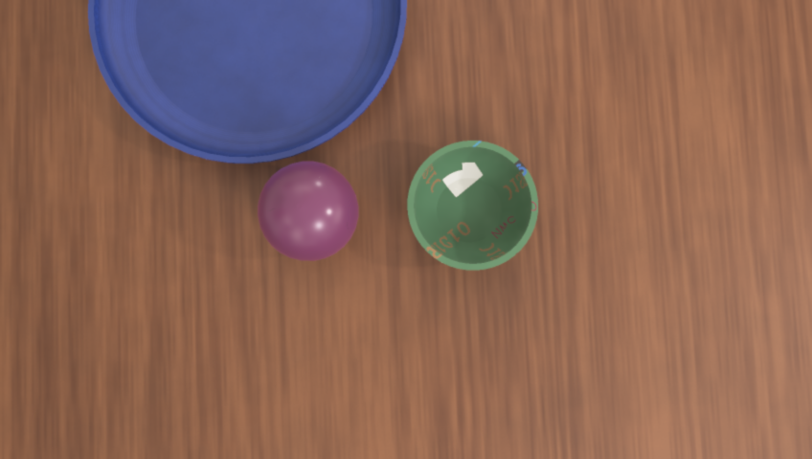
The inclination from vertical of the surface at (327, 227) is 51 degrees.
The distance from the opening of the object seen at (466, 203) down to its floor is 3.4 centimeters.
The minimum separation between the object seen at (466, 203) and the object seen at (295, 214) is 3.3 centimeters.
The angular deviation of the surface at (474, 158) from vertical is 26 degrees.
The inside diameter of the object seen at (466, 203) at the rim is 7.7 centimeters.
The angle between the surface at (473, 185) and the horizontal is 0 degrees.
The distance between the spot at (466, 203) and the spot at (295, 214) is 12.6 centimeters.
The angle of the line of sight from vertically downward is 4 degrees.
